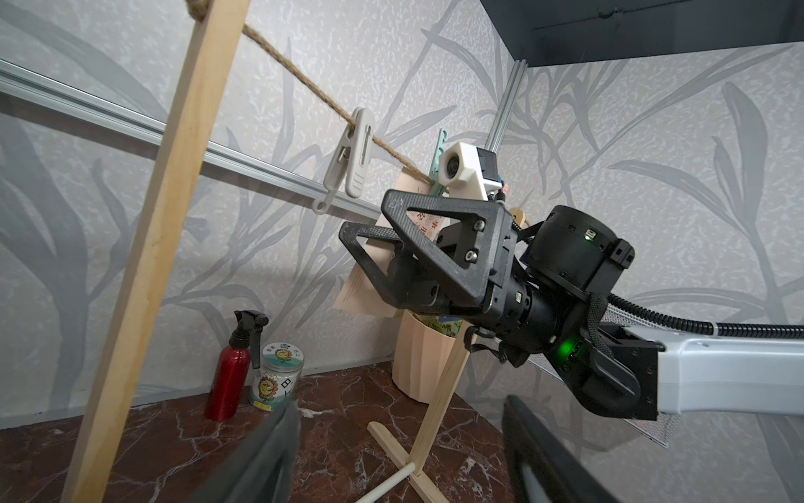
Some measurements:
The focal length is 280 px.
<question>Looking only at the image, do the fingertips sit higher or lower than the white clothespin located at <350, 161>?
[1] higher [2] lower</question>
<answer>[2]</answer>
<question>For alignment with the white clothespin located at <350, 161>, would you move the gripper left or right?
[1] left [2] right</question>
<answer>[1]</answer>
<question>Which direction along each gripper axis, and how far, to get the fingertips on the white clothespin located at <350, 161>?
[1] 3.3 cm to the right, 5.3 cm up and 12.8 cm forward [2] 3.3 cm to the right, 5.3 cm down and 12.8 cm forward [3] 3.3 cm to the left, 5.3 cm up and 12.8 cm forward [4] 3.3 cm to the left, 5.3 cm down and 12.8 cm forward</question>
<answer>[3]</answer>
